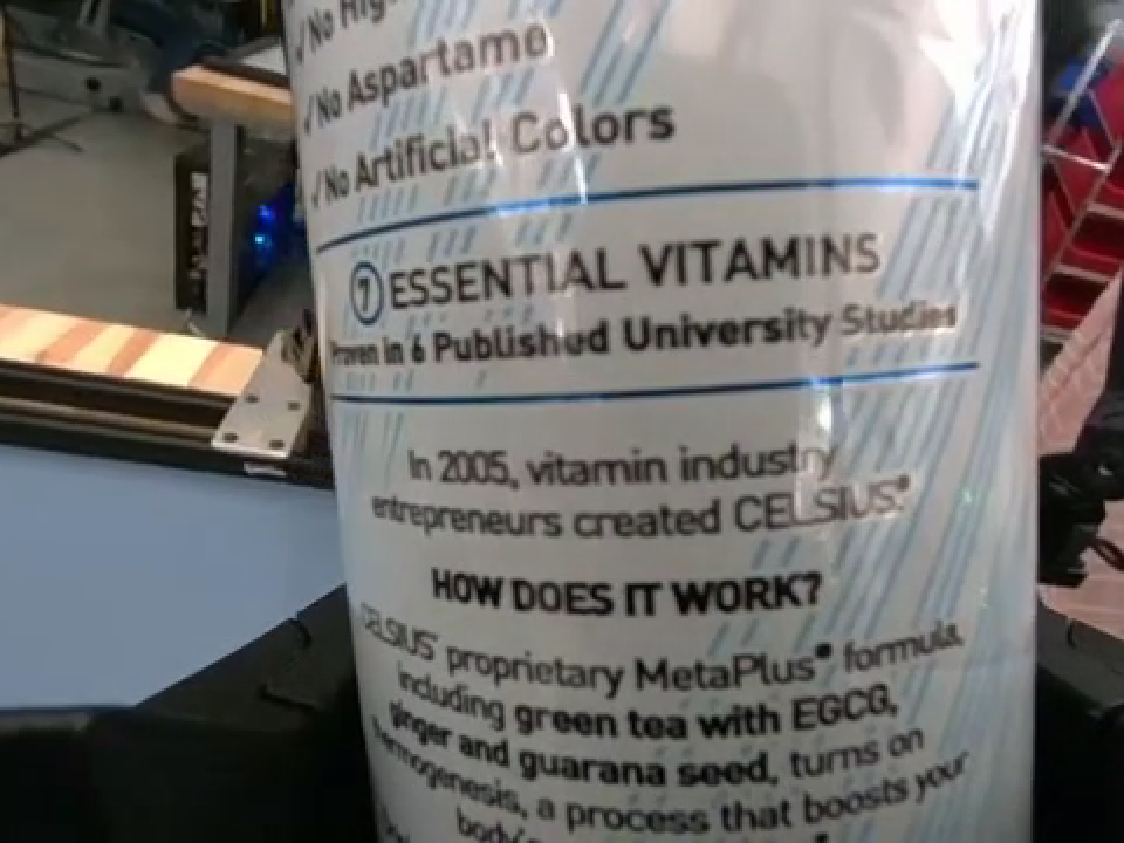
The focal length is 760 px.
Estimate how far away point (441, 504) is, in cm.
5.2
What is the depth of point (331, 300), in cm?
5.7
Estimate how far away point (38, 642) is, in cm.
38.5
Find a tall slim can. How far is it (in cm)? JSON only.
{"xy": [677, 446], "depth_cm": 4.7}
